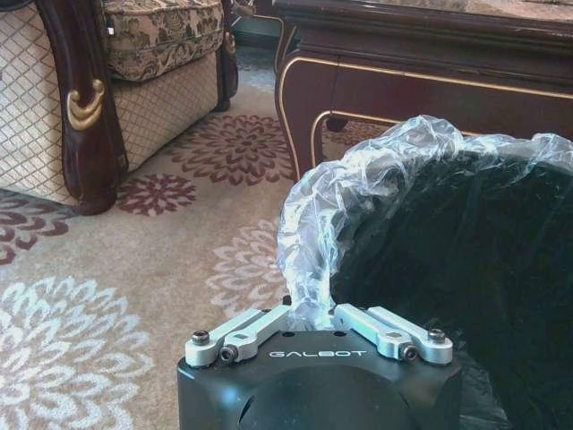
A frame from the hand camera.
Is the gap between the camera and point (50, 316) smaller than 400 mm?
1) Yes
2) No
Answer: 2
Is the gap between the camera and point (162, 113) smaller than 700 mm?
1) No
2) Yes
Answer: 1
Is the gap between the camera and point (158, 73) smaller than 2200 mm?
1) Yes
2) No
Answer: 1
